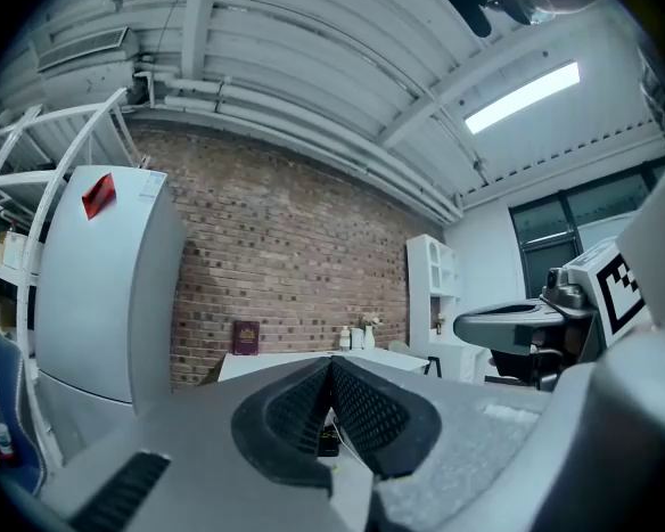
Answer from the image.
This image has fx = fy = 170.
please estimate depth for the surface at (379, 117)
1.414 metres
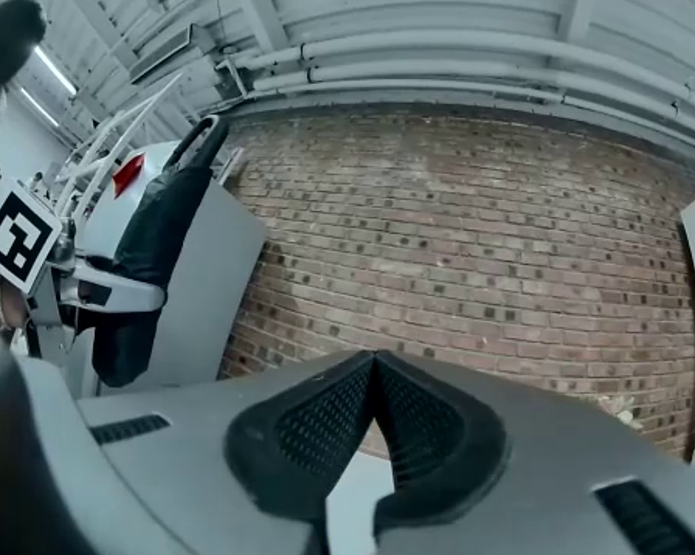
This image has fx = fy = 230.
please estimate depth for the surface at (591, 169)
0.723 metres
